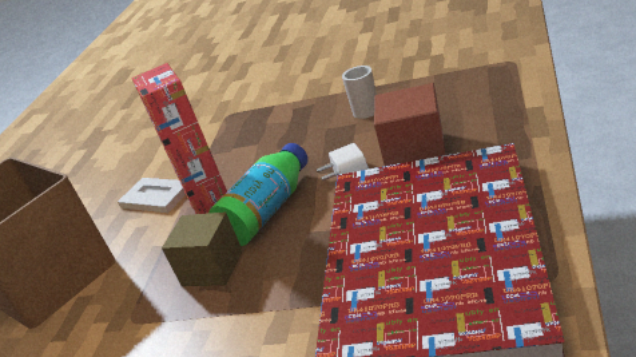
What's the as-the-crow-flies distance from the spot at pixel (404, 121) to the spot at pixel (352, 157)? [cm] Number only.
7
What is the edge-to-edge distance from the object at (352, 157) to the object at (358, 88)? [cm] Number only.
9
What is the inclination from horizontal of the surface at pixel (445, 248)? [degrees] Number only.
0
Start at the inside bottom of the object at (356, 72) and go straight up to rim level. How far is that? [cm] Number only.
4
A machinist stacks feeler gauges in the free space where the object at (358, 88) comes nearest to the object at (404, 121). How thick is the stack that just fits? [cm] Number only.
7
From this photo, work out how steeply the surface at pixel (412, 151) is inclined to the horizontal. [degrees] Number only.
90
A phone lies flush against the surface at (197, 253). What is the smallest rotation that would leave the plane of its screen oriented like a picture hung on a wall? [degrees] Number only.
2
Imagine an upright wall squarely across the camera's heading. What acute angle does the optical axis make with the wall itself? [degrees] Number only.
59
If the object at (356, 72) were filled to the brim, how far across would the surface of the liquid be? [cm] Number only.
3
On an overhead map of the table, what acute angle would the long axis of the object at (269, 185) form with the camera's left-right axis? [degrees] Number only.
58
